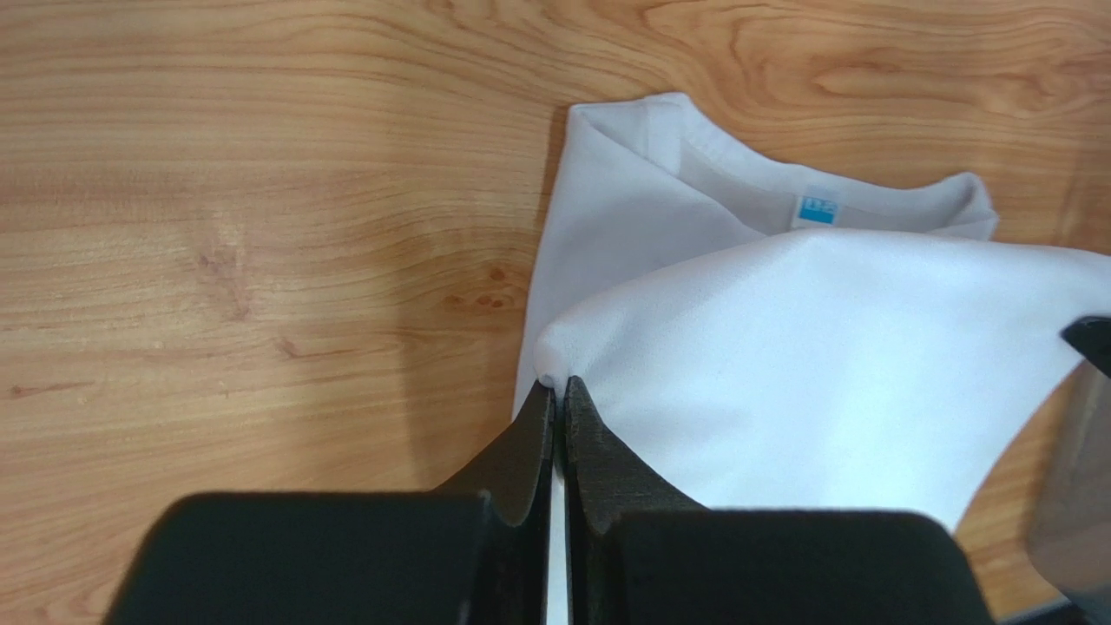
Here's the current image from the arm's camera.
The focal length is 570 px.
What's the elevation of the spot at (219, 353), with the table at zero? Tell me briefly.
It's 0.0 centimeters up.
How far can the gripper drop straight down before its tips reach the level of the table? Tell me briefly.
I'd estimate 7.6 centimeters.
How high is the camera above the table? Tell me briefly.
The camera is at 20.6 centimeters.
